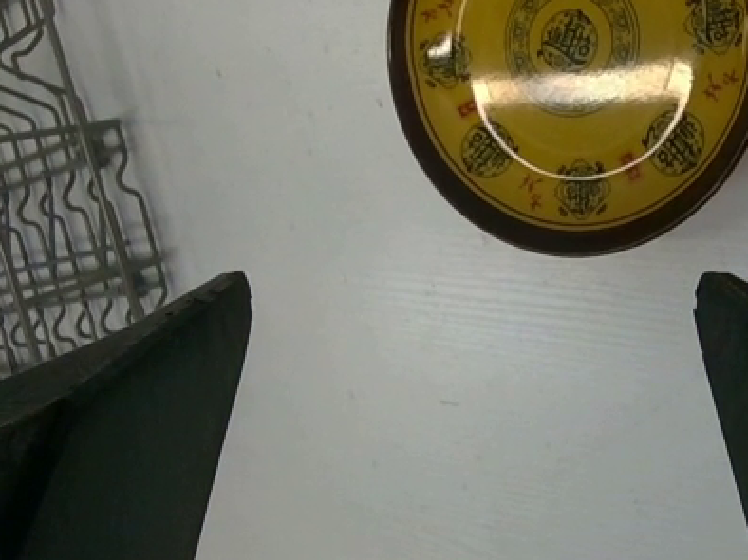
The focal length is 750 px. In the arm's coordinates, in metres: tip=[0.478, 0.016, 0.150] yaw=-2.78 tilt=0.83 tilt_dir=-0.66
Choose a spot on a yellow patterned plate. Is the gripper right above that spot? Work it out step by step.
Yellow patterned plate: at (585, 8)
Spot straight below the gripper: (656, 191)
Error right in the picture: about -0.029 m
Error up in the picture: about 0.062 m
Picture right, in the arm's axes = (cos(yaw), sin(yaw)) = (cos(-2.78), sin(-2.78)) = (-0.935, -0.354)
Picture up, in the arm's axes = (-sin(yaw), cos(yaw)) = (0.354, -0.935)
Move = error right * picture right + error up * picture up = -0.029 * (-0.935, -0.354) + 0.062 * (0.354, -0.935) = (0.049, -0.048) m
New position = tip + move = (0.478, 0.016) + (0.049, -0.048) = (0.527, -0.032) m
Length of the move = sqrt(0.049^2 + (-0.048)^2) = 0.069 m
Lined up (within 0.02 m)? 0.069 >= 0.02, so no
